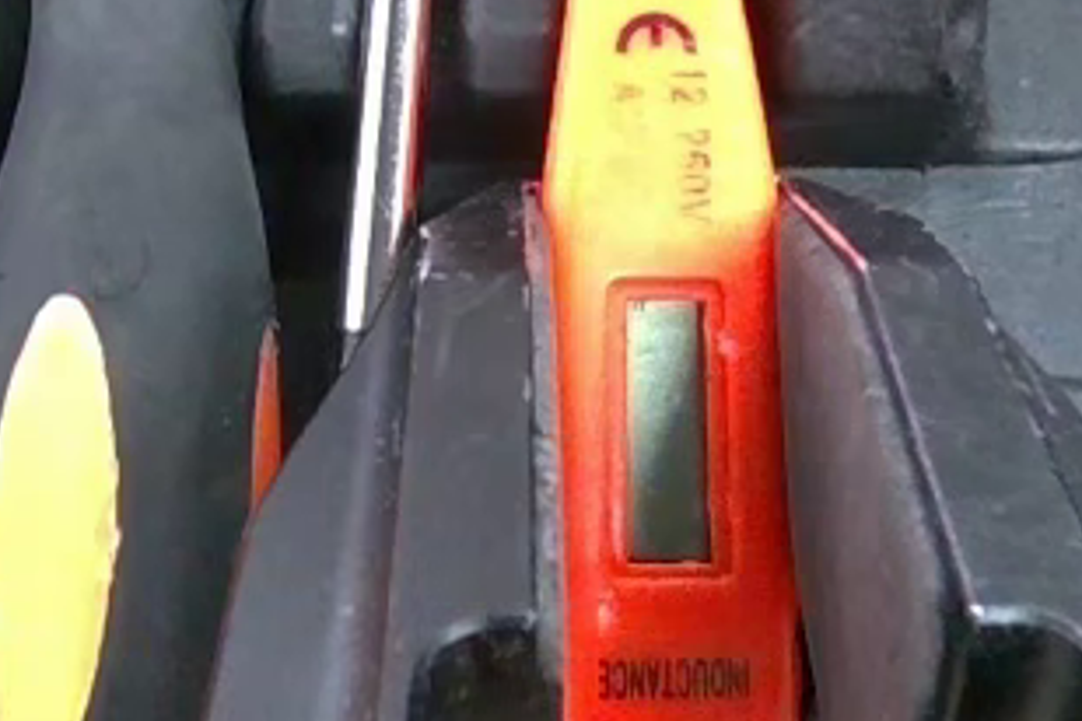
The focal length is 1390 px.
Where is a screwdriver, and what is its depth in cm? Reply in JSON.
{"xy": [677, 712], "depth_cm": 8.6}
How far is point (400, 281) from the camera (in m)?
0.09
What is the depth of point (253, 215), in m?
0.10
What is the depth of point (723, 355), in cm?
9.1
